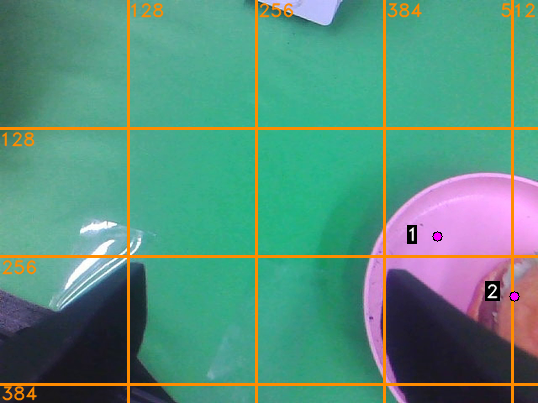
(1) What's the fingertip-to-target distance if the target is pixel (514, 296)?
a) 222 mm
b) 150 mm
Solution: a) 222 mm
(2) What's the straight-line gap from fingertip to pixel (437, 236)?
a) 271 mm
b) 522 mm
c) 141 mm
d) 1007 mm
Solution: a) 271 mm
